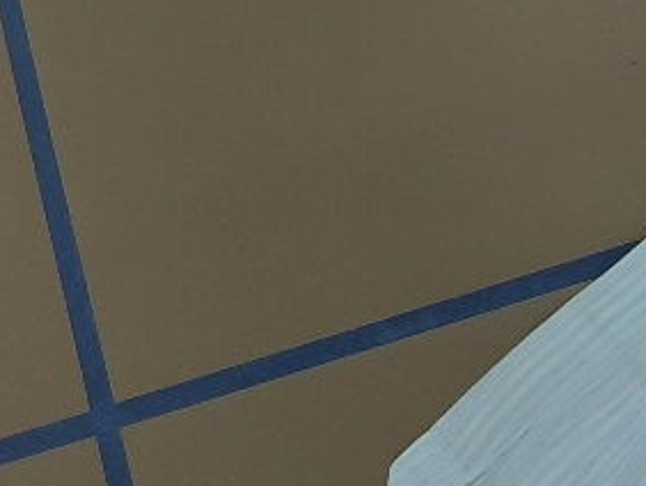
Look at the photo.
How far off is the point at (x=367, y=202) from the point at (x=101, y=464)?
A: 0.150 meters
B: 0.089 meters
A
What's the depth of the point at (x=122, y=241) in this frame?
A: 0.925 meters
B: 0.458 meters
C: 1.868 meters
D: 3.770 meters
B
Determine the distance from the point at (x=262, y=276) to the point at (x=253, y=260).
0.008 meters
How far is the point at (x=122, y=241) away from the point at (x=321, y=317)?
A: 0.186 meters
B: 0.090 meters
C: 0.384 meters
B
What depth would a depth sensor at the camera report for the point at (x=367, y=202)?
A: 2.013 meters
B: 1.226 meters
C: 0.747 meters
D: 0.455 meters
D
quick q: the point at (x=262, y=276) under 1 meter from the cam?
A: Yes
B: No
A
